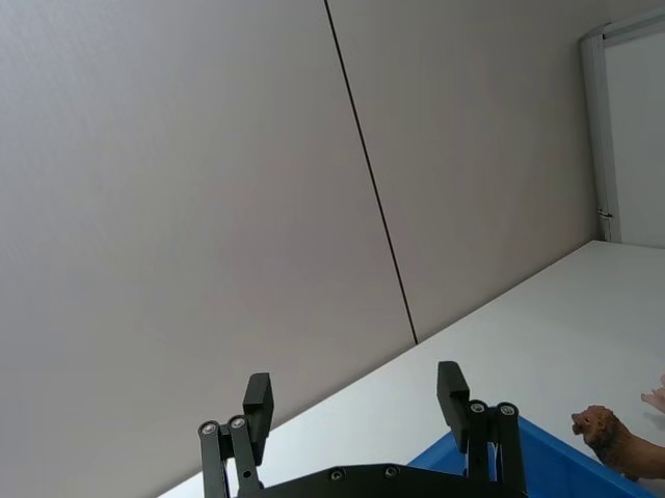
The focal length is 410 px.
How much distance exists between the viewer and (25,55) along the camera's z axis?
0.369m

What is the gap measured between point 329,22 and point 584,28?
0.465 m

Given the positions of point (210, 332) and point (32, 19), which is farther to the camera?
point (210, 332)

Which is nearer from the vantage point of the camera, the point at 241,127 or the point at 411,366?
the point at 241,127

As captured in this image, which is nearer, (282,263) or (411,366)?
(282,263)

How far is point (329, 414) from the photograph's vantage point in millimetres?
511

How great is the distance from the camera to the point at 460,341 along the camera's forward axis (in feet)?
1.908

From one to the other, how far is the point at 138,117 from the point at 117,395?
0.981 ft

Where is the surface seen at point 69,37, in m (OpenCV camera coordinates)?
(-0.249, -0.193, 0.380)

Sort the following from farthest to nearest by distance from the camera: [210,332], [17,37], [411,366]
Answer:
1. [411,366]
2. [210,332]
3. [17,37]

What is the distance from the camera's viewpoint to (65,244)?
403 millimetres

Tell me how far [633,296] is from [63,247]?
0.709 m

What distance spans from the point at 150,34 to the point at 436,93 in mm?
365

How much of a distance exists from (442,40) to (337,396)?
1.649ft

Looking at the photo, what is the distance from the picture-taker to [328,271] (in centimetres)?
53.6

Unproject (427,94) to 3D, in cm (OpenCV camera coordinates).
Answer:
(12.8, -20.5, 56.2)

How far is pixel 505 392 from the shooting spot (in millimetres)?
469

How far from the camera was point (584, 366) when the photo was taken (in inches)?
18.54

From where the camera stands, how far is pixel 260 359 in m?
0.512

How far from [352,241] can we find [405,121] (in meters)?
0.177

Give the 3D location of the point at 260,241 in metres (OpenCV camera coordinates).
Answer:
(-0.088, -0.003, 0.490)

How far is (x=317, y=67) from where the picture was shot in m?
0.489

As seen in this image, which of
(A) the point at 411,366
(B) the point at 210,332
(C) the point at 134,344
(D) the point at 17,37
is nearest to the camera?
(D) the point at 17,37
